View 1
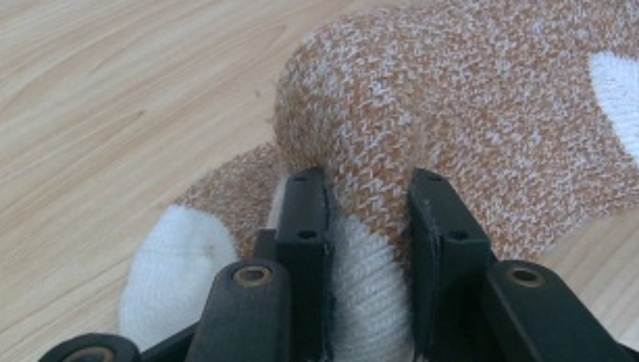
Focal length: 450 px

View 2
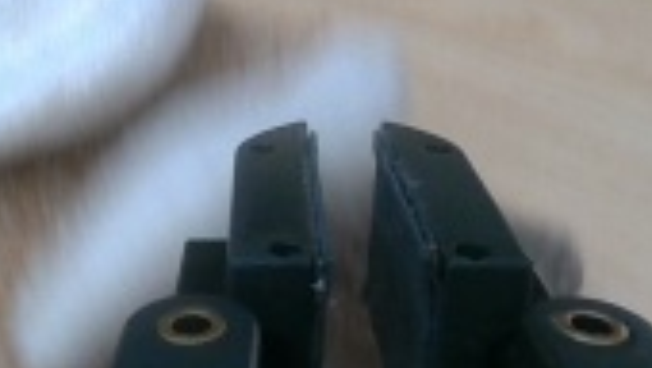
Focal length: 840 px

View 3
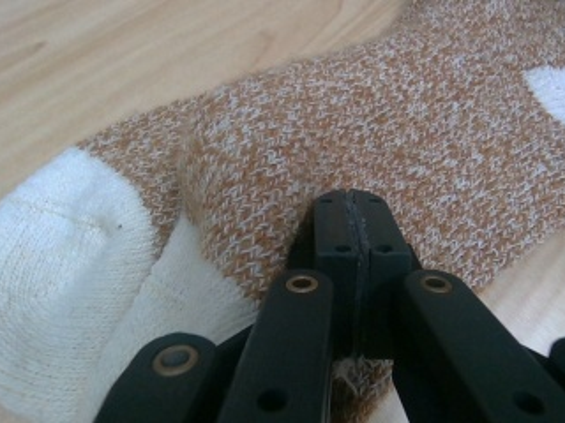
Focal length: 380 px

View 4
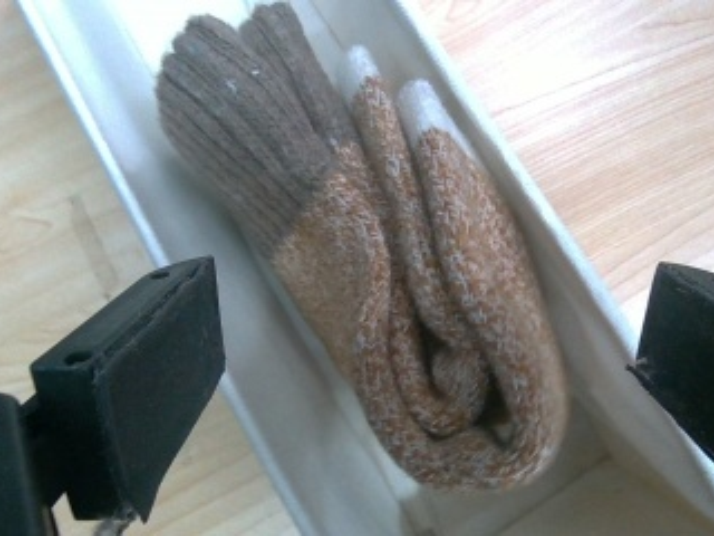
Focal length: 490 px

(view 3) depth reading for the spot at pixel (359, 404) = 8.7 cm
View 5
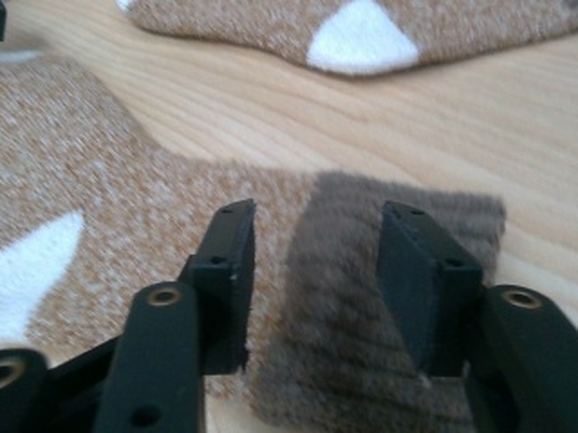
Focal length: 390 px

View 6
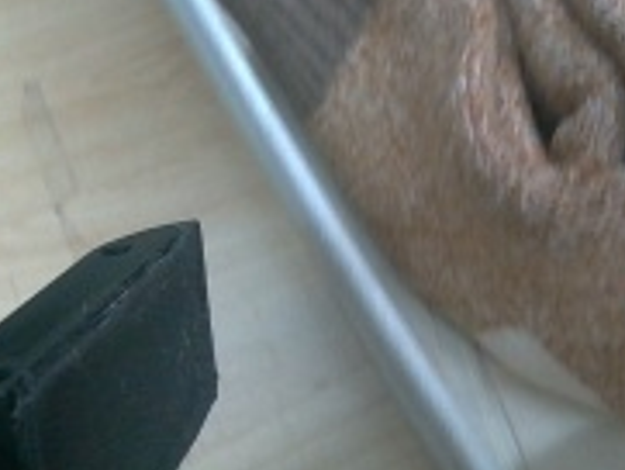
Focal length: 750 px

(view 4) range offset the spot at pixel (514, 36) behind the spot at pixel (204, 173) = 7.3 cm
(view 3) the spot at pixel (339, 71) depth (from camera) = 14.5 cm
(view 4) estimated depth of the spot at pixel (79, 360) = 6.7 cm
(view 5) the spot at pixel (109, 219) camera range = 15.4 cm
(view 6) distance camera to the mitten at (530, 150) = 15.1 cm
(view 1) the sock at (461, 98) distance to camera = 11.7 cm
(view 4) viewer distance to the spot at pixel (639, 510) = 17.6 cm
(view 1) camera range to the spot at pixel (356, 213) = 9.3 cm
